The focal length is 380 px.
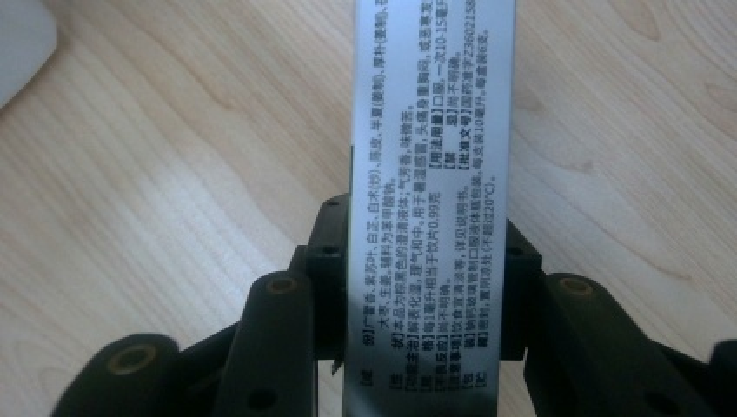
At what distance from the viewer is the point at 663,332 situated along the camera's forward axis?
16.4 centimetres

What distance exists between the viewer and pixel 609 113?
6.28 inches

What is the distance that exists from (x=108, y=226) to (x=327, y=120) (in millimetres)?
100

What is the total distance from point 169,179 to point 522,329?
142mm

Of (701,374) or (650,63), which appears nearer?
(701,374)

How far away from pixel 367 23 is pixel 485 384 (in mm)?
70

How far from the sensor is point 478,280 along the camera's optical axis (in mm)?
71

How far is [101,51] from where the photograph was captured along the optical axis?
0.152 metres

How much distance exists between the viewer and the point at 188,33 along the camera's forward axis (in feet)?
0.502

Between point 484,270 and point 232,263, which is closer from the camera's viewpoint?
point 484,270

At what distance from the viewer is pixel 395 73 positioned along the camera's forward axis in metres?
0.068

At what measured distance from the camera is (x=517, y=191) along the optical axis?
0.524 ft

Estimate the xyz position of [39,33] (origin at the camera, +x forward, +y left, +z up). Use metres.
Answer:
(0.135, 0.118, 0.063)

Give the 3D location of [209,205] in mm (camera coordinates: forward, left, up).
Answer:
(156, 65, 1)

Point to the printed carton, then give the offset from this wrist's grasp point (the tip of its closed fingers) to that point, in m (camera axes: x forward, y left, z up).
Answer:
[430,131], offset (-0.043, -0.003, 0.021)

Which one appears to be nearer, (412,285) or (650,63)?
(412,285)

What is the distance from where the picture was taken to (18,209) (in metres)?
0.153

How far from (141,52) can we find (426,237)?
5.85 inches
